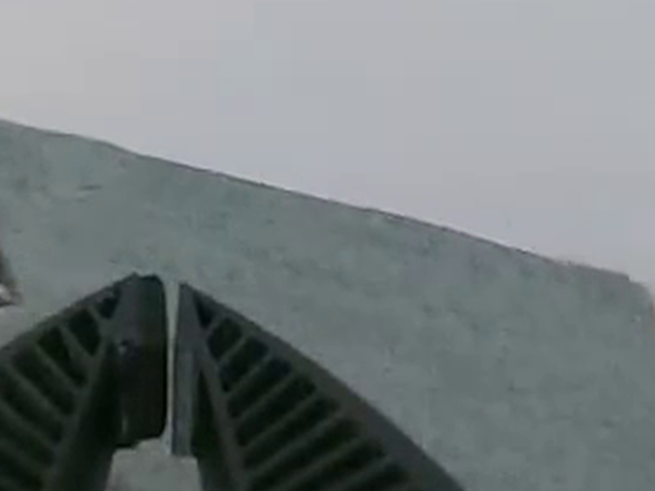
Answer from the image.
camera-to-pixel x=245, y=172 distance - 64.9 cm
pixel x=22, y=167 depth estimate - 58.3 cm
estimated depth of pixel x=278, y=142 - 63.3 cm
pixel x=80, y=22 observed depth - 55.7 cm
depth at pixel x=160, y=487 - 48.9 cm
